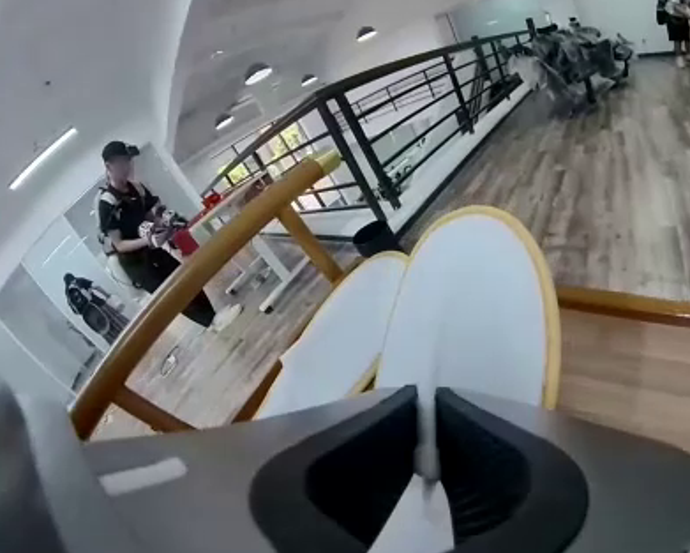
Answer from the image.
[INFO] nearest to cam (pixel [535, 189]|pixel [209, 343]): pixel [535, 189]
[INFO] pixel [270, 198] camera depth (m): 0.27
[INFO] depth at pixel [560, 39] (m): 2.03
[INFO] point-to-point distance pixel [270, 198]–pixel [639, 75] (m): 4.81
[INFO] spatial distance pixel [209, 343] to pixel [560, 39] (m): 5.47
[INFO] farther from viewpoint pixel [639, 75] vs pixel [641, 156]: pixel [639, 75]
